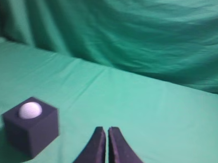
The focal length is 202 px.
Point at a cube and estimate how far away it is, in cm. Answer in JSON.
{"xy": [32, 129], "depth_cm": 38.9}
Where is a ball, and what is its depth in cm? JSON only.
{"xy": [30, 109], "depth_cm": 41.3}
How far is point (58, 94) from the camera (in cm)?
63.1
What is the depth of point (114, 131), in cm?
11.1
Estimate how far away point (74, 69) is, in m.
0.777
